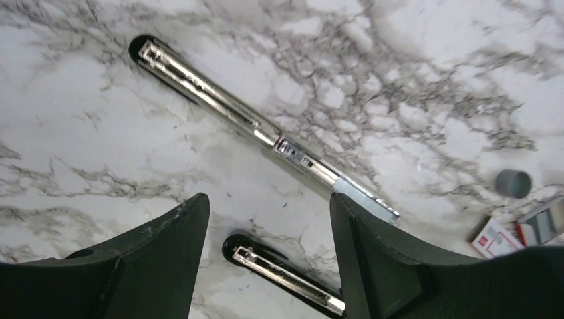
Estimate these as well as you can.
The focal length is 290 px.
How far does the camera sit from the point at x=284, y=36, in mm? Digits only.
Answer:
273
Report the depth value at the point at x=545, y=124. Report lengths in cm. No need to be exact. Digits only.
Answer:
33
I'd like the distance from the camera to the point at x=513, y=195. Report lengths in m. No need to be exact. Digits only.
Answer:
0.32
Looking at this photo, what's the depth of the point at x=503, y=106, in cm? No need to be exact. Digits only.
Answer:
32
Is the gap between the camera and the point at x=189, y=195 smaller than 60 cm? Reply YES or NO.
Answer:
YES
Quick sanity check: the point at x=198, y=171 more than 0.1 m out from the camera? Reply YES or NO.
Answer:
YES
